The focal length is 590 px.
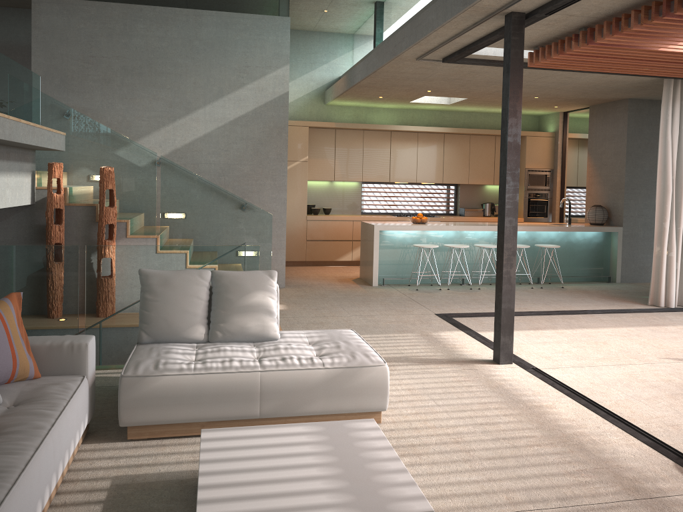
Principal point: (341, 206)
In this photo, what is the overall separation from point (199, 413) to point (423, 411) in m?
1.47

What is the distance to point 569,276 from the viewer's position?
9.32m

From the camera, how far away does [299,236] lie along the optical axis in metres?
10.4

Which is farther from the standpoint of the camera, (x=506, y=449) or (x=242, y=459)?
(x=506, y=449)

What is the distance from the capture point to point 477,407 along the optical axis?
4018mm

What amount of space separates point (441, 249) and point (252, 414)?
19.4ft

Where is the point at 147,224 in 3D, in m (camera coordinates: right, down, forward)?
(-2.19, 0.20, 6.65)

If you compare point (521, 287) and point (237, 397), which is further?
point (521, 287)

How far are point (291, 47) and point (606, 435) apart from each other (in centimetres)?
881

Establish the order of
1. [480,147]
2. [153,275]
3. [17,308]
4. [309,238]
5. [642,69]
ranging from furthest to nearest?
[480,147], [309,238], [642,69], [153,275], [17,308]

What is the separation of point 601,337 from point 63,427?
5.16 m

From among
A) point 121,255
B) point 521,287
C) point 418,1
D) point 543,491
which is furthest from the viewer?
point 521,287

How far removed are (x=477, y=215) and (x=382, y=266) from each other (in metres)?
3.47

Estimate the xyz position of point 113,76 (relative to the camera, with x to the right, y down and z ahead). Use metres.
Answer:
(-3.00, -1.71, 7.75)

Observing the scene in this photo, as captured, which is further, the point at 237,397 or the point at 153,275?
the point at 153,275

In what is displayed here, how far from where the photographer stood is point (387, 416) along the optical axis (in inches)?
150

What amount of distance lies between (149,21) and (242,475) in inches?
266

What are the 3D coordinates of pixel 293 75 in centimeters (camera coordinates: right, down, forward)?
(-89, -243, 1088)

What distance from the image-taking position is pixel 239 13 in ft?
26.4

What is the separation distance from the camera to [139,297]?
4.63 metres

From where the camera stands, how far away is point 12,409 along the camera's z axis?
110 inches

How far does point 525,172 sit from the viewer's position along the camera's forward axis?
1128 cm

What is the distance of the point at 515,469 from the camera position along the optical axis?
3141 millimetres
